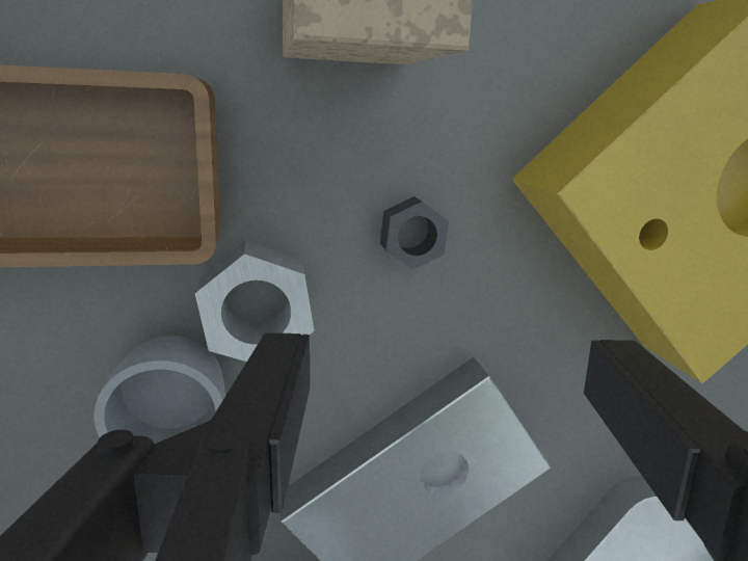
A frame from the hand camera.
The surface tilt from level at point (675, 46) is 90 degrees.
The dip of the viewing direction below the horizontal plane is 69 degrees.
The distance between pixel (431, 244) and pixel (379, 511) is 10 centimeters.
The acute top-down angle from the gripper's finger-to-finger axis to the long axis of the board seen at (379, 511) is 35 degrees.
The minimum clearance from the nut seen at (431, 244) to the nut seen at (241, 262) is 3 centimeters.
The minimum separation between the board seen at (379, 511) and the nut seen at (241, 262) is 5 centimeters.
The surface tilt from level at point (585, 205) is 0 degrees.
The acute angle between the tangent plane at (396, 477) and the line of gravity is 90 degrees.
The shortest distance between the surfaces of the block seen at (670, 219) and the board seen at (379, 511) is 5 centimeters.
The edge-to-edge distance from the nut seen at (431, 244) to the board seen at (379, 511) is 5 centimeters.
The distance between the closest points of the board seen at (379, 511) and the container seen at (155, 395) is 4 centimeters.
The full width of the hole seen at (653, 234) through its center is 1 centimeter.
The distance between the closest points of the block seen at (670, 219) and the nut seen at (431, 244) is 3 centimeters.
